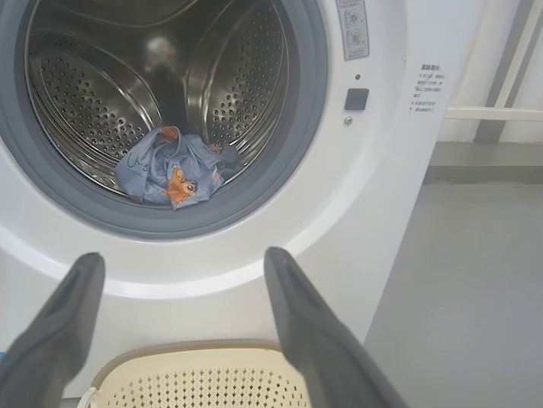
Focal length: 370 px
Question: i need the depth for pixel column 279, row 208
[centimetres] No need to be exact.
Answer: 46 centimeters

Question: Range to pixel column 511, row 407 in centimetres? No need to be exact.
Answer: 67 centimeters

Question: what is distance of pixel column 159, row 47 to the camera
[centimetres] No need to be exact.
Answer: 66 centimeters

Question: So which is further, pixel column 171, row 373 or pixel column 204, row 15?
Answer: pixel column 204, row 15

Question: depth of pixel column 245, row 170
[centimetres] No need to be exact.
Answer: 46 centimeters

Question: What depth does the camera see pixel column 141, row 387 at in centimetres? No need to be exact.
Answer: 49 centimeters

